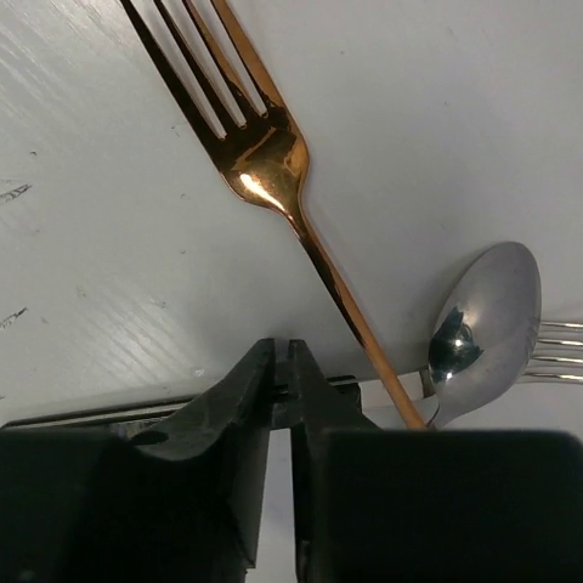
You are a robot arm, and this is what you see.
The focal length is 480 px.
[request] Filling the blank in 'the copper fork at [261, 154] is to the ___ of the silver spoon at [486, 333]', which word makes it false, right or left?
[reply] right
[request] Cropping in from just one edge, from which edge, top or bottom, would the silver spoon at [486, 333] survive longer than the copper fork at [261, 154]?
[reply] top
[request] Would it be false to say the copper fork at [261, 154] is to the left of the silver spoon at [486, 333] from the camera's view?
[reply] no
